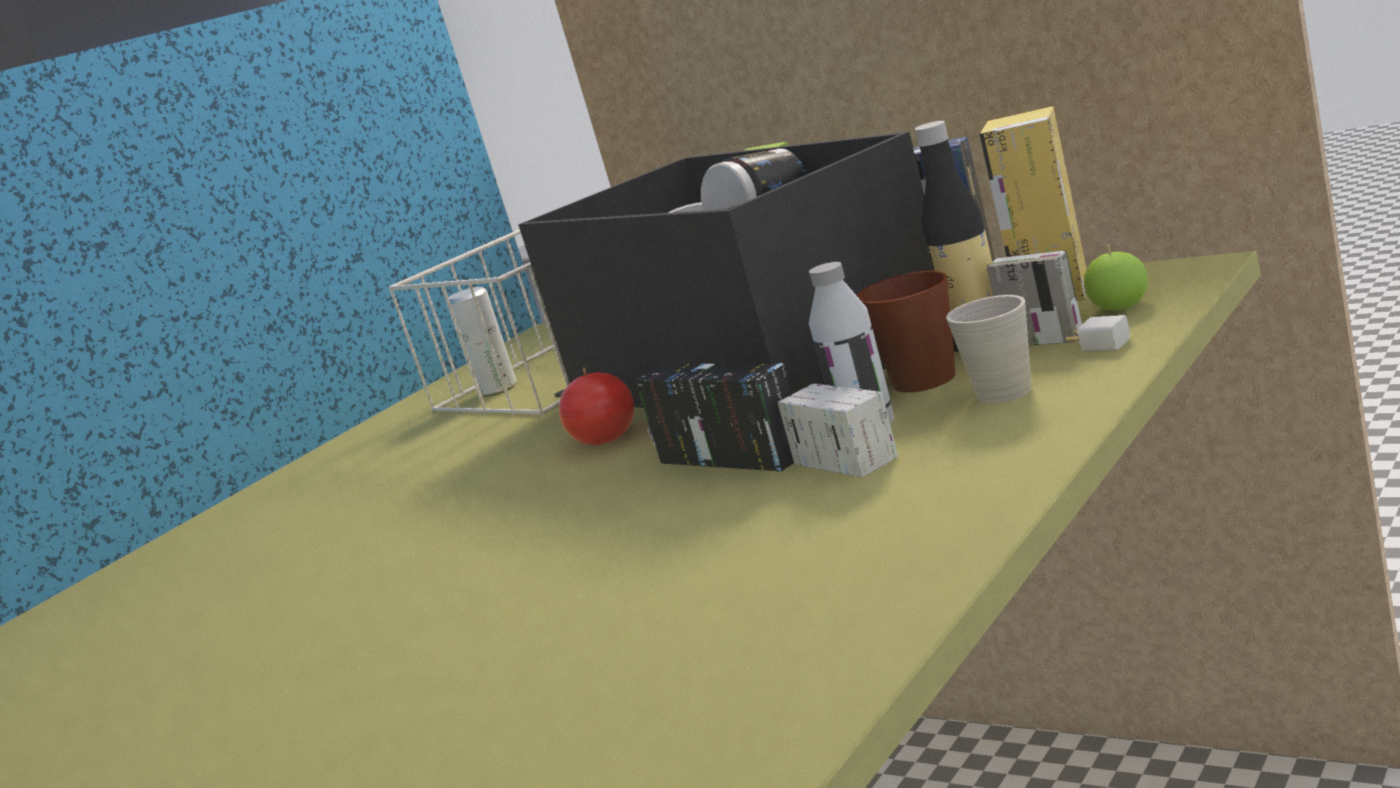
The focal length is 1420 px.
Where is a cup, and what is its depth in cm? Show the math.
Position in the image: (994, 346)
Edges: (962, 358), (1027, 341)
Apparent size = sqrt((1027 - 962)^2 + (358 - 341)^2) = 67 px
Real size ≈ 5.9 cm
Distance from the camera = focal length * real size / apparent size = 1420 * 5.9 / 67 = 125.0 cm
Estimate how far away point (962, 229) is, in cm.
140.7
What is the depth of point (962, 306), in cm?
131.4
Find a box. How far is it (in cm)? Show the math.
Position in the image: (1040, 293)
Edges: (1025, 255), (1044, 343)
Apparent size = sqrt((1044 - 1025)^2 + (343 - 255)^2) = 90 px
Real size ≈ 9.1 cm
Distance from the camera = focal length * real size / apparent size = 1420 * 9.1 / 90 = 143.6 cm
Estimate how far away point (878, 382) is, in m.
1.304
